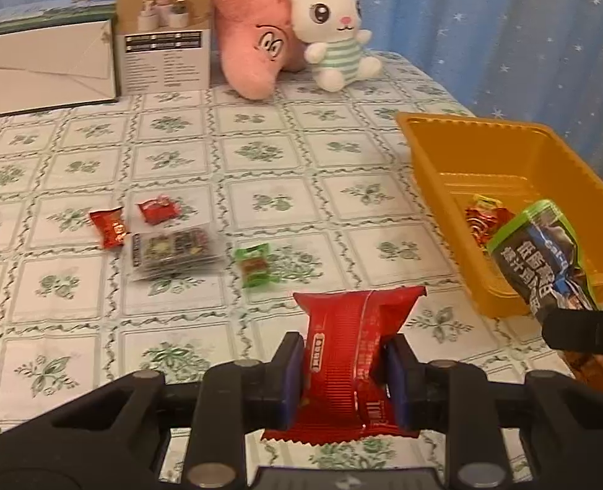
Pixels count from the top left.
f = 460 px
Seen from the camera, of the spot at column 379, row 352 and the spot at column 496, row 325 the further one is the spot at column 496, row 325.
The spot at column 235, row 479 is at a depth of 2.4 inches.
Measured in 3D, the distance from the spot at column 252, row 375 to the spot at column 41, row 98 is 24.4 inches.
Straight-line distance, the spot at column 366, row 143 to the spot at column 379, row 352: 17.3 inches.
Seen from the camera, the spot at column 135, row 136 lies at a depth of 20.7 inches.
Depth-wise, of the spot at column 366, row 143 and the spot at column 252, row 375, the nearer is the spot at column 252, row 375.
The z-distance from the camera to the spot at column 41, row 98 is 21.8 inches.
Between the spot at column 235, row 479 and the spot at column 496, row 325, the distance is 13.3 inches.
